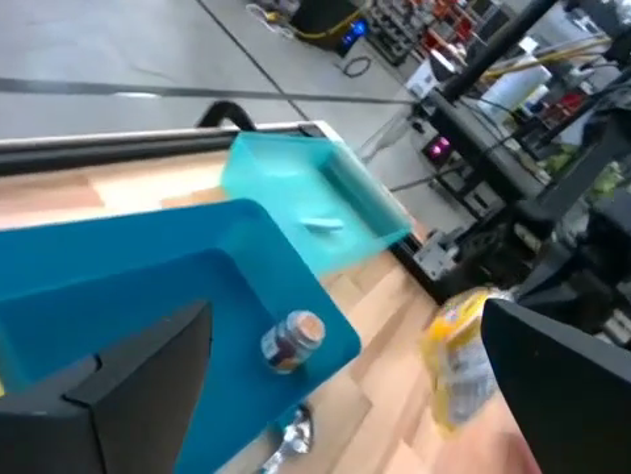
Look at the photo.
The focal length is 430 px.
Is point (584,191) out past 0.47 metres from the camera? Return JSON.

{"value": true}

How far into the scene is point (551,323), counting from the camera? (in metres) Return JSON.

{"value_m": 0.089}

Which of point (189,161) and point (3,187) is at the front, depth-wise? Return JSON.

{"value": "point (3,187)"}

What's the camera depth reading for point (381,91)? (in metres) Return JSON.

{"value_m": 5.284}

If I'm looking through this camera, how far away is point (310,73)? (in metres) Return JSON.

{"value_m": 4.171}

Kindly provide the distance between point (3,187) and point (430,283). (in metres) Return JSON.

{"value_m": 0.569}

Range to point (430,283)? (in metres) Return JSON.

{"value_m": 0.685}

